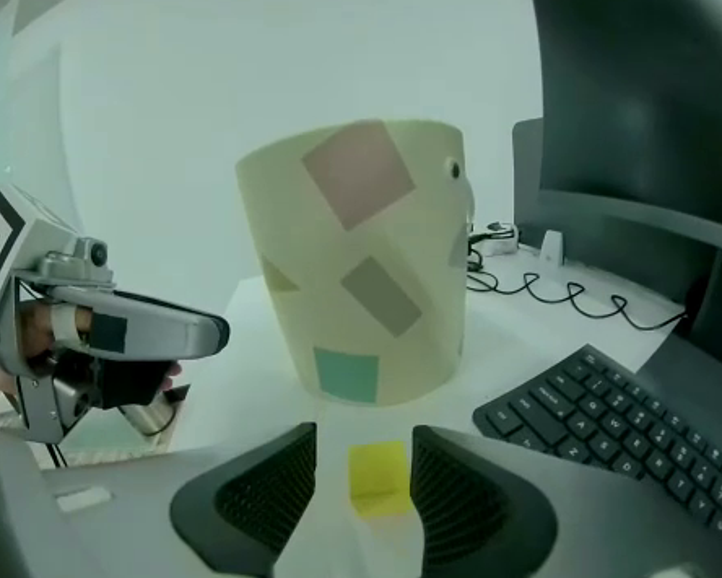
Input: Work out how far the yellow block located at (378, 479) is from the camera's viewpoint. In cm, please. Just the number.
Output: 9.7
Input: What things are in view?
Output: A cream container with coloured patches, a small yellow block, a keyboard, a monitor, a coiled black cable and gripper devices are in view.
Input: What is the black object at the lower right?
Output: A computer keyboard
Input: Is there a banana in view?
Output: No, there is no banana in view.
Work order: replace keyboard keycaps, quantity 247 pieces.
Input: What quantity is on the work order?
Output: 247 pieces
